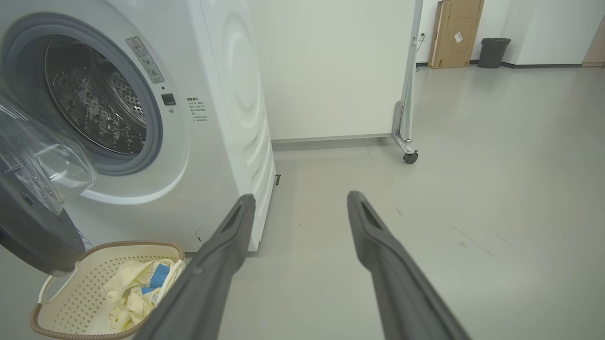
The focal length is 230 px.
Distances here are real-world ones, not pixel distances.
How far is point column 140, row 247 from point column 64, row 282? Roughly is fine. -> My estimate is 17 centimetres.
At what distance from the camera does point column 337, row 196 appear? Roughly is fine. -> Around 91 centimetres.
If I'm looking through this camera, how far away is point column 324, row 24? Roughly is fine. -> 93 centimetres.
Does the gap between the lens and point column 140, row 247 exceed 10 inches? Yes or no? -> Yes.
